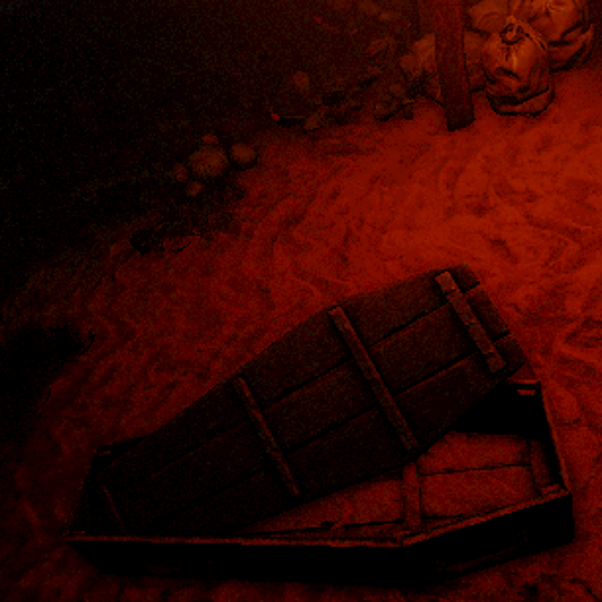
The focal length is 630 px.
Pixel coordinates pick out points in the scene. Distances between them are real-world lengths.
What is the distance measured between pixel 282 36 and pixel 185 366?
15.1ft

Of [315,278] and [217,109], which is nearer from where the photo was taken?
[315,278]

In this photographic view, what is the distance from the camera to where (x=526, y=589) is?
87.7 inches

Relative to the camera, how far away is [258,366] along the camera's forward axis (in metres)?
2.70

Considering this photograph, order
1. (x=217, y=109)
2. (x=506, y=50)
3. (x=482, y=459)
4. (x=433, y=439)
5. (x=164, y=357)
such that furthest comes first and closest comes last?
(x=217, y=109), (x=506, y=50), (x=164, y=357), (x=482, y=459), (x=433, y=439)

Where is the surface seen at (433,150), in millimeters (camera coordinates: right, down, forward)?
(922, -1043, 4492)

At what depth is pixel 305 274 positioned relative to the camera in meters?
3.97

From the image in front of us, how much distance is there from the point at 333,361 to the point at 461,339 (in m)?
0.52

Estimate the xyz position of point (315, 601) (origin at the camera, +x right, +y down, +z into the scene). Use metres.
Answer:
(0.05, 1.19, 2.44)

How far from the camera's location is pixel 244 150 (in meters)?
5.11

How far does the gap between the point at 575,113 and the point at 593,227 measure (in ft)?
3.94

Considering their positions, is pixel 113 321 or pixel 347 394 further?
pixel 113 321

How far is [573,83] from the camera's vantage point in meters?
4.52

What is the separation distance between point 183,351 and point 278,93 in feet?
10.0

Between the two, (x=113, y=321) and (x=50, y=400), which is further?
(x=113, y=321)

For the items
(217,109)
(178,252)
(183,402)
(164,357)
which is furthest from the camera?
(217,109)

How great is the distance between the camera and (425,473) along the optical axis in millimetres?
2667

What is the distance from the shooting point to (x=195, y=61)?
7534 millimetres

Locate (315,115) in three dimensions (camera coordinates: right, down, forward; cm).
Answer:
(11, -144, 499)

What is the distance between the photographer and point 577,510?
7.82 feet

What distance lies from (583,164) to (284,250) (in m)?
1.89

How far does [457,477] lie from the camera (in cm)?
261

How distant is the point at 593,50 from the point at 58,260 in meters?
4.43
